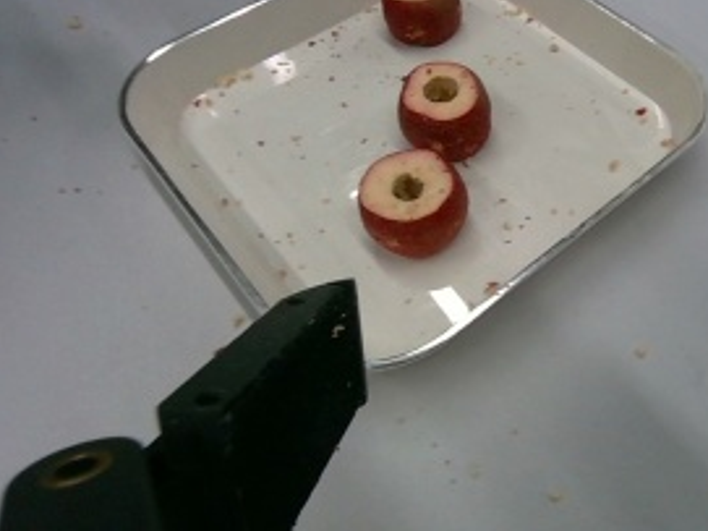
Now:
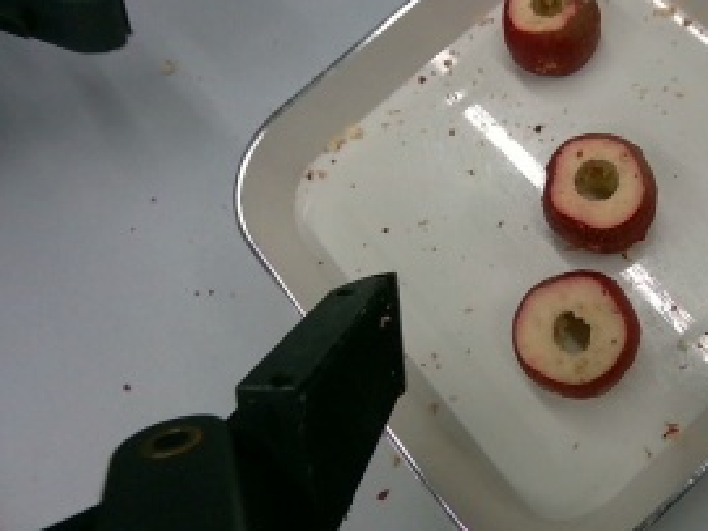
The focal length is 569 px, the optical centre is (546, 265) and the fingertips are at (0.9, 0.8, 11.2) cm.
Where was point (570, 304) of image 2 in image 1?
[409, 167]
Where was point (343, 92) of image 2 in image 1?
[239, 41]
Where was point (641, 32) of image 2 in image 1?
[493, 24]
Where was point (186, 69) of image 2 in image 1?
[98, 25]
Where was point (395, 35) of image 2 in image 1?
[292, 2]
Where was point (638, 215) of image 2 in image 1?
[473, 114]
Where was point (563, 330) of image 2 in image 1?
[401, 190]
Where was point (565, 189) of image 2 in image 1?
[415, 94]
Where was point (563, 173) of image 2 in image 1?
[415, 83]
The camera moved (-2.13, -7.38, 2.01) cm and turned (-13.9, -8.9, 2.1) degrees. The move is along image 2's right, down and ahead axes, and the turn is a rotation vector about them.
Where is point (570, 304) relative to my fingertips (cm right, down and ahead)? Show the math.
Same point in image 1: (409, 167)
Lens distortion: small
Corrected for the turn = (409, 167) rotated by (13.9, 8.9, -2.1) degrees = (487, 24)
Parallax in y = 24 - 304 = -280 px
Pixels from centre = 24 - 265 = -241 px
Depth = (focal length * move down - pixels from centre * move ahead) / parallax = (569 * (-7.38) - (-241) * 2.01) / (-280) = (-4199.22 - (-484.41)) / (-280) = -3714.81 / (-280) = 13.3 cm
Right of the camera = (x - centre x) * depth / focal length = (570 - 546) * 13.3 / 569 = 0.6 cm
Down from the camera = (y - centre y) * depth / focal length = (304 - 265) * 13.3 / 569 = 0.9 cm
Offset = (right, down, depth) - fingertips = (0.6, 0.9, 13.3) - (0.9, 0.8, 11.2) = (-0.3, 0.1, 2.1) cm
Would the fingertips close on that exact spot? no
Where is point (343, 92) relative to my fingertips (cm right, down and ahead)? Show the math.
Same point in image 1: (239, 41)
Lens distortion: small
Corrected for the turn = (239, 41) rotated by (13.9, 8.9, -2.1) degrees = (303, -103)
Parallax in y = -103 - 92 = -195 px
Pixels from centre = -103 - 265 = -368 px
Depth = (focal length * move down - pixels from centre * move ahead) / parallax = (569 * (-7.38) - (-368) * 2.01) / (-195) = (-4199.22 - (-739.68)) / (-195) = -3459.54 / (-195) = 17.7 cm
Right of the camera = (x - centre x) * depth / focal length = (343 - 546) * 17.7 / 569 = -6.3 cm
Down from the camera = (y - centre y) * depth / focal length = (92 - 265) * 17.7 / 569 = -5.4 cm
Offset = (right, down, depth) - fingertips = (-6.3, -5.4, 17.7) - (0.9, 0.8, 11.2) = (-7.2, -6.2, 6.5) cm
Would the fingertips close on that exact spot? no
